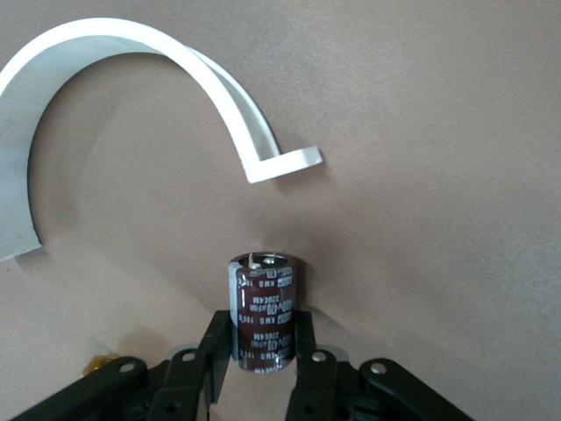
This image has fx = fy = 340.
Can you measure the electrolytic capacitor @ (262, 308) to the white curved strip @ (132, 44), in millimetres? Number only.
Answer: 131
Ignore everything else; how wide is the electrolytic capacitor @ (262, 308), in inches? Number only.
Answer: 1.1
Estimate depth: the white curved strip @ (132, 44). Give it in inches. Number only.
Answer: 6.0
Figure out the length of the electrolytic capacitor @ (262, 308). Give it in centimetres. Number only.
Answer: 5.1
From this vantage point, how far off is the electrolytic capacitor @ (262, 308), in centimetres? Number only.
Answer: 13.9
